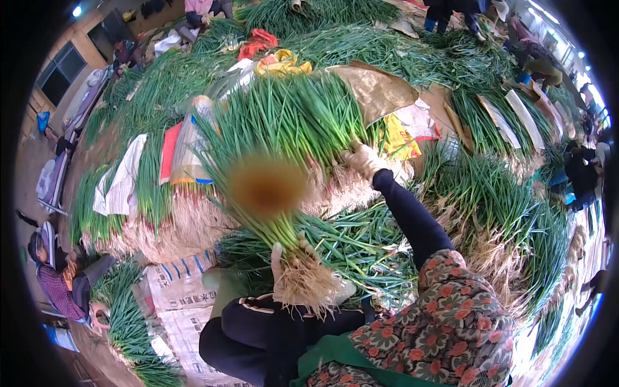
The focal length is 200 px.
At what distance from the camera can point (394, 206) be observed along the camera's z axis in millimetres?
408

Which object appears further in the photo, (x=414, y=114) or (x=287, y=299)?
(x=414, y=114)

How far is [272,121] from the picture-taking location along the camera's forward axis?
0.619 meters

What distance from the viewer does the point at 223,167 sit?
2.061ft

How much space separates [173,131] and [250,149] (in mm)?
520

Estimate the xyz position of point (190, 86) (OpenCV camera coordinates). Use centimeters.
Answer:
(-97.3, -82.9, 113.0)

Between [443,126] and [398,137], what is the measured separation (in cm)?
52.7

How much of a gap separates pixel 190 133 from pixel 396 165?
804 millimetres

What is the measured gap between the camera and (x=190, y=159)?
1.943 ft

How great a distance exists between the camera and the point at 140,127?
108.2 cm

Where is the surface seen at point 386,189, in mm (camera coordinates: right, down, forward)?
(154, -9, 419)

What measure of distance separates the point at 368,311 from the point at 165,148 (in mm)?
993

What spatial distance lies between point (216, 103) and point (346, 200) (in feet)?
2.152

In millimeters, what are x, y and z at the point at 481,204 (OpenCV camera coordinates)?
(649, 39, 577)

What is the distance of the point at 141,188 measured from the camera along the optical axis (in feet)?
1.976

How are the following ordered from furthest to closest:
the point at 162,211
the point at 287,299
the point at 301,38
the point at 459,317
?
the point at 301,38 → the point at 162,211 → the point at 287,299 → the point at 459,317

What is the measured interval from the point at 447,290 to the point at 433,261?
0.228ft

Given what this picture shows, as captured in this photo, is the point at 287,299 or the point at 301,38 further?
the point at 301,38

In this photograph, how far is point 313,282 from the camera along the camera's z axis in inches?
12.64

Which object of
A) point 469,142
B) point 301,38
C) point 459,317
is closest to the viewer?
point 459,317

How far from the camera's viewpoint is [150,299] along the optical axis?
2.169ft

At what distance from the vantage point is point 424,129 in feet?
3.152
